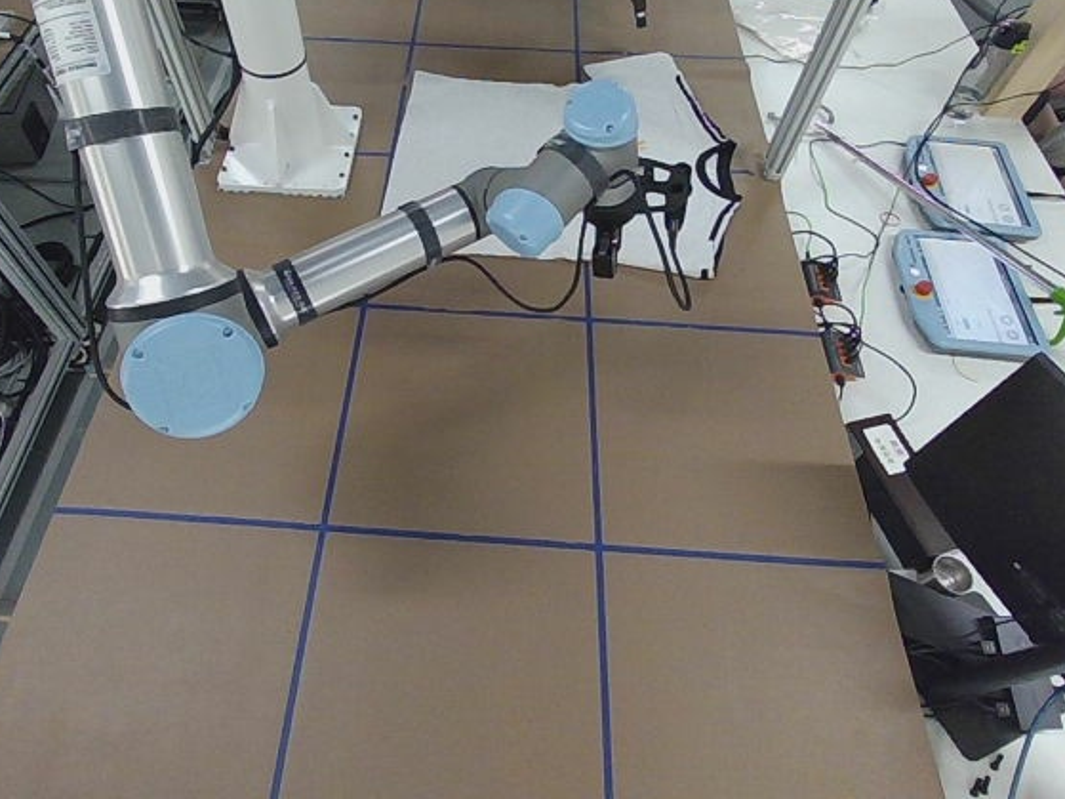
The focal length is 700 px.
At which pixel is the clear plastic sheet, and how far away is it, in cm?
(789, 21), 195.8 cm
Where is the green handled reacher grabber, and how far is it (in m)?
(1062, 294), 1.289 m
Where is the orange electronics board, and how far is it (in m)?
(823, 283), 1.380 m
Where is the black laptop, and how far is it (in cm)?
(993, 479), 87.8 cm
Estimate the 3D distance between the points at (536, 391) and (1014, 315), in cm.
95.8
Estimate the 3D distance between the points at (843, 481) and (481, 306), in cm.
63.6
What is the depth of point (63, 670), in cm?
91.5
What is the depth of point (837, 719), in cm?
88.4
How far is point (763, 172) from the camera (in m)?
1.435
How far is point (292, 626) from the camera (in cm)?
94.6
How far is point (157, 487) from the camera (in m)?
1.057
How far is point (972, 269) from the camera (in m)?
1.417
